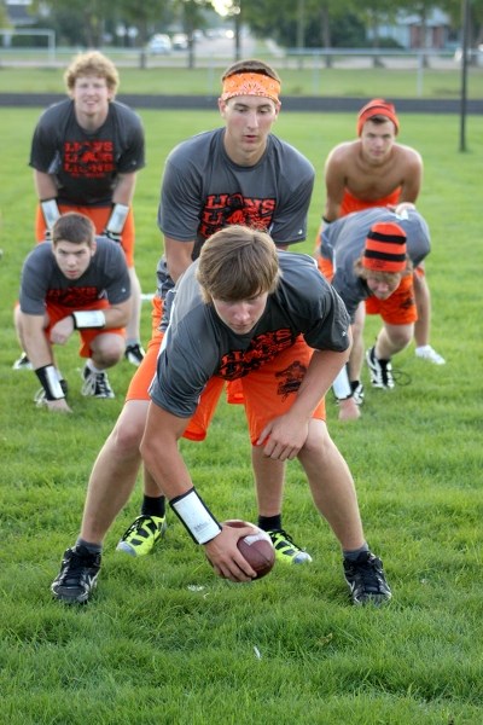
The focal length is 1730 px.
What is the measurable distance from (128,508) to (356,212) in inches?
159

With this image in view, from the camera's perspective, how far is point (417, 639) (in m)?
6.34

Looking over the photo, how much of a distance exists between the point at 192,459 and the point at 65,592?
278 centimetres

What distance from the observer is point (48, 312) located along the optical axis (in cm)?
1137

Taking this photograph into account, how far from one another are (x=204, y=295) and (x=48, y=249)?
513cm

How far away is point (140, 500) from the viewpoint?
8.64m

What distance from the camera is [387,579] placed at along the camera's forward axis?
7.18 metres

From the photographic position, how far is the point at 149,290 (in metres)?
16.1

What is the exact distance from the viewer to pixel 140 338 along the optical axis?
1353 cm

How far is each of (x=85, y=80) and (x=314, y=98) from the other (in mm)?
43641

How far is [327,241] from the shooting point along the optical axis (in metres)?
11.6

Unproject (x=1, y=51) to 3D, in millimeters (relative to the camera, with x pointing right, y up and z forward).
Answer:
(-9327, 12100, 67426)

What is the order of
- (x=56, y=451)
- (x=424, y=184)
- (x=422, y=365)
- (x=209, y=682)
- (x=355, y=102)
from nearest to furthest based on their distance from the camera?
(x=209, y=682), (x=56, y=451), (x=422, y=365), (x=424, y=184), (x=355, y=102)

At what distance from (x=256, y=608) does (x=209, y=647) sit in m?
0.53

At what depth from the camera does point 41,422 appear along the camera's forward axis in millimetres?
10580

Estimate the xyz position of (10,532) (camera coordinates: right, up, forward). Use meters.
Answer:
(-1.07, -0.79, 8.03)

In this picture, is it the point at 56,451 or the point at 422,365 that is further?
the point at 422,365

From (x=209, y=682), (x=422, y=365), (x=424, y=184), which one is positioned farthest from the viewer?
(x=424, y=184)

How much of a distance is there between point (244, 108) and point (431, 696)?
8.89 ft

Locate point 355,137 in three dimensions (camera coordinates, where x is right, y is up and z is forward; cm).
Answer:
(248, 489, 3764)

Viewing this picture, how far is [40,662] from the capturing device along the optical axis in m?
6.12

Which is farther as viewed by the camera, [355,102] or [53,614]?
[355,102]

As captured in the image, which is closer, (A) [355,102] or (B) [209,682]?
(B) [209,682]
